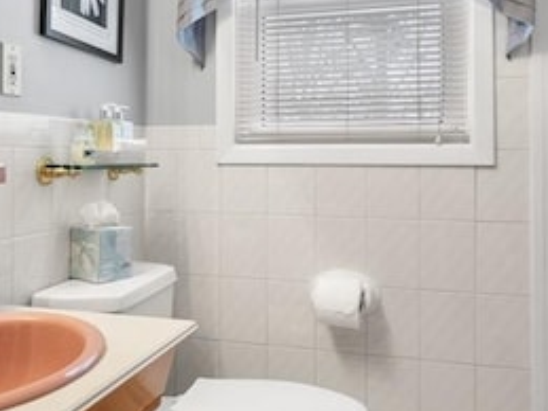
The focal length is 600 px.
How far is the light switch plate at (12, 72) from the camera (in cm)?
138.8
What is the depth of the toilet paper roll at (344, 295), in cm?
178.2
